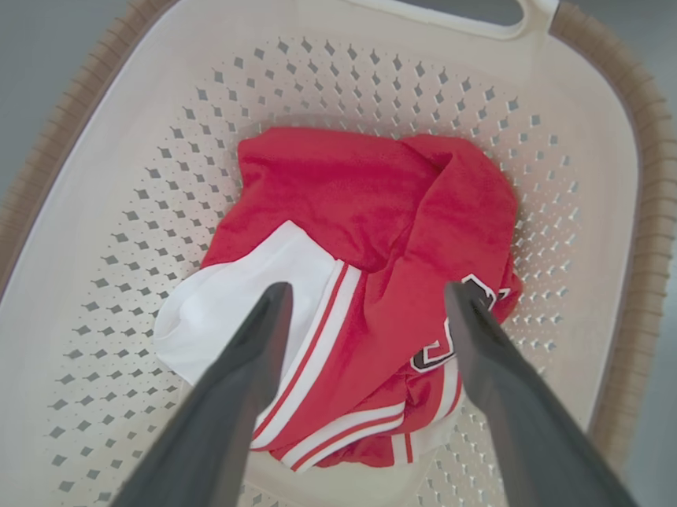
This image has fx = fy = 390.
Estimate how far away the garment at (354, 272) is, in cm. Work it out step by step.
True size ≈ 22.1 cm
Endpoints: (270, 451), (419, 136)
Apparent size = √((419 − 270)² + (451 − 136)²) = 348 px
Distance = focal length × true size / apparent size = 390 × 22.1 / 348 = 24.8 cm
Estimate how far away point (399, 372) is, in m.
0.227
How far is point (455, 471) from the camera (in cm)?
21.9
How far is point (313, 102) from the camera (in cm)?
24.8
